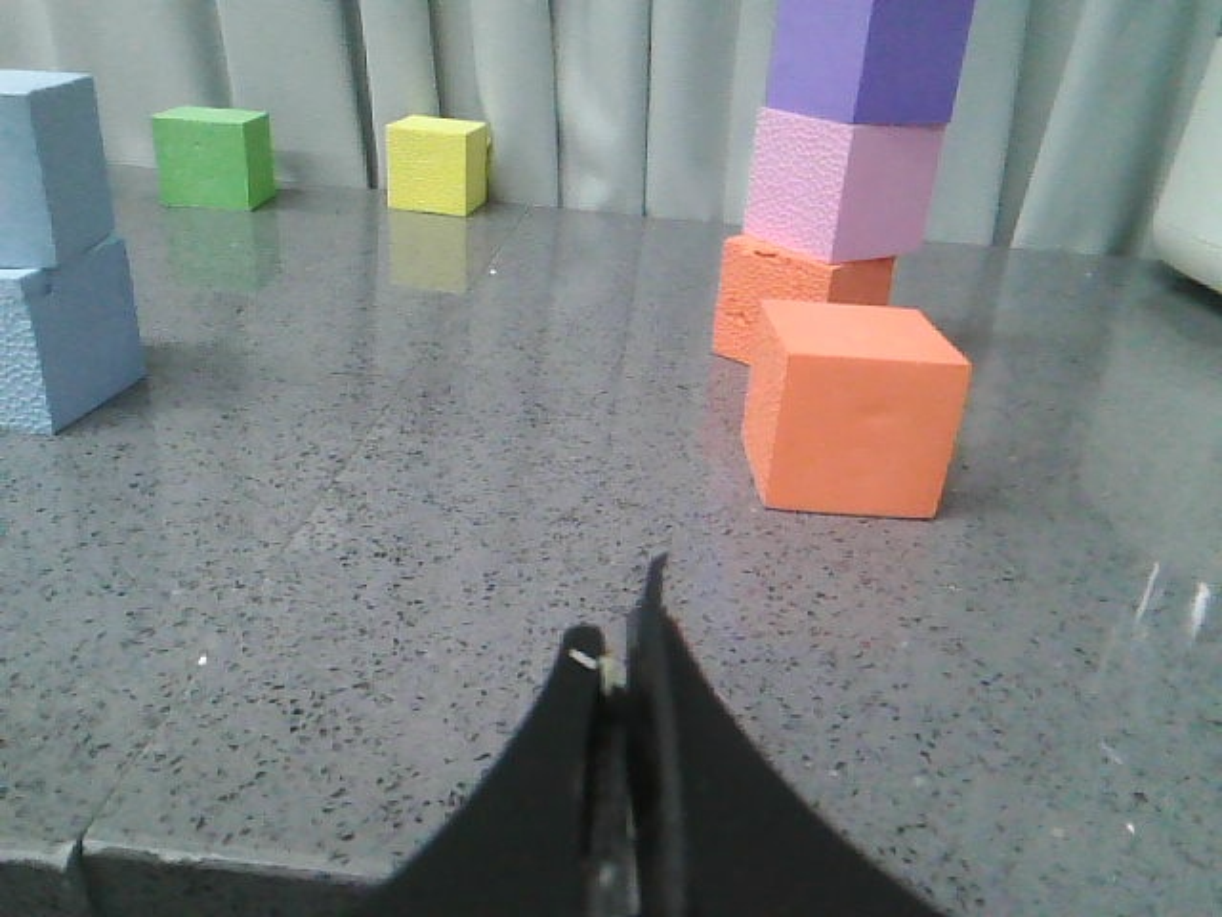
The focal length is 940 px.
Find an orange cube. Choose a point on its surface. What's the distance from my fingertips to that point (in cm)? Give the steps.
Where the fingertips would meet: pixel (629, 694), depth ≈ 11.7 cm
Orange cube: pixel (860, 386), depth ≈ 31.6 cm
Forward = object depth − fingertip depth = 31.6 − 11.7 = 19.9 cm
Right of the fingertips ≈ 8.3 cm
Down from the fingertips ≈ -4.8 cm
Total distance = √(forward² + right² + down²) = √(19.9² + 8.3² + (-4.8)²) = 22.1 cm
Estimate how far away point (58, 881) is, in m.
0.19
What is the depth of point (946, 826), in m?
0.21
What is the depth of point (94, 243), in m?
0.36
